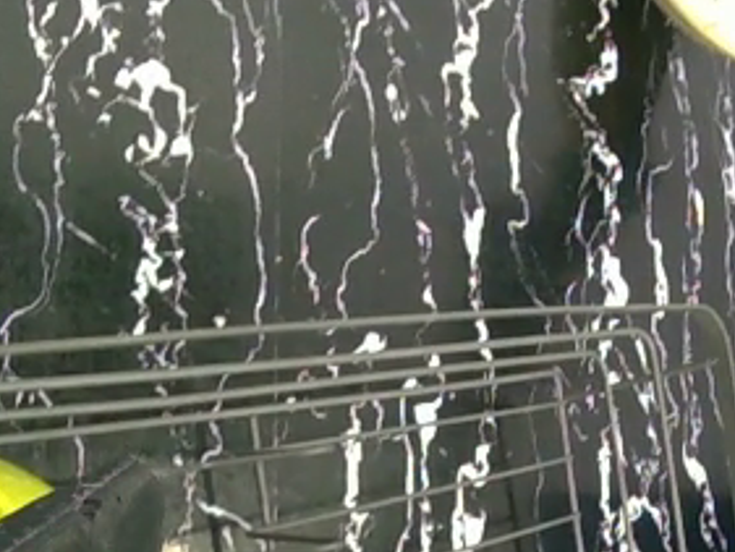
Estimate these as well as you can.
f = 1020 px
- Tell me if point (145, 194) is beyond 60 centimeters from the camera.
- No
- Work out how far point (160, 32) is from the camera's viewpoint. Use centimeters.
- 44 centimeters
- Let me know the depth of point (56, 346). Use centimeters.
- 38 centimeters
